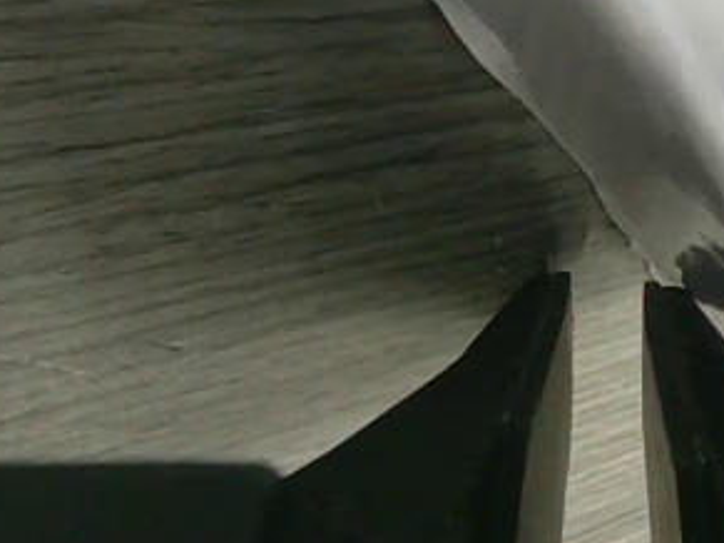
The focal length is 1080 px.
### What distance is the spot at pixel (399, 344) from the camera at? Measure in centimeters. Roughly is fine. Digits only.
15

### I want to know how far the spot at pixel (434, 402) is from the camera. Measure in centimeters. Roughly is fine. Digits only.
10

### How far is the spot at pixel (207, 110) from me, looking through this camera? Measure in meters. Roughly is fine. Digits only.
0.12

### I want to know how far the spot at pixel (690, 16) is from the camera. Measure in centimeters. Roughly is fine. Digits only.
7

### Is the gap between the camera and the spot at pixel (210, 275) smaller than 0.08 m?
No

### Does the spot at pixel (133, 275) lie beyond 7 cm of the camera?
Yes

